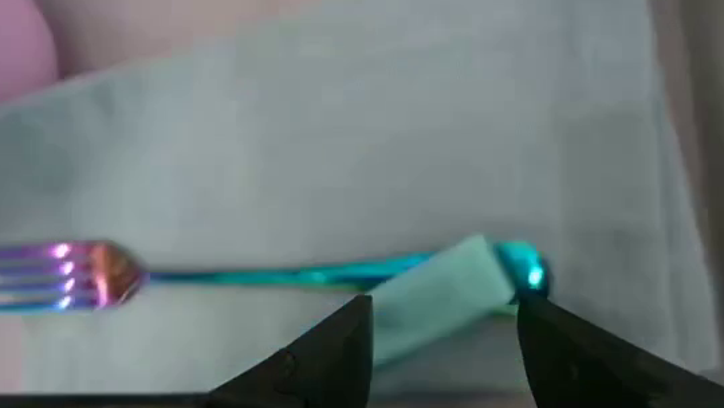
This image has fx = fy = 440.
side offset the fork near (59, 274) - Left by 14.0 cm
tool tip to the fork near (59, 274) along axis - 4.7 cm
